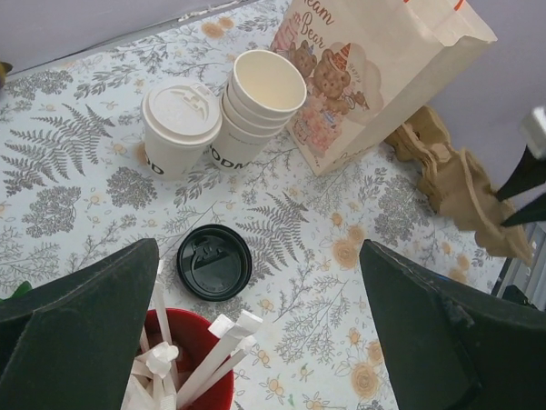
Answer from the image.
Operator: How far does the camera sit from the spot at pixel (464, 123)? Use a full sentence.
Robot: The distance from the camera to the spot at pixel (464, 123) comes out to 727mm.
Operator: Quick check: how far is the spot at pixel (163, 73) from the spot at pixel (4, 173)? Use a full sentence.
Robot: Measured in 3D, the distance from the spot at pixel (163, 73) to the spot at pixel (4, 173) is 266mm.
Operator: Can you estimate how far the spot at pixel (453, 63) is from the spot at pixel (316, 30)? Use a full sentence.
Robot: Going straight from the spot at pixel (316, 30) to the spot at pixel (453, 63) covers 174mm.
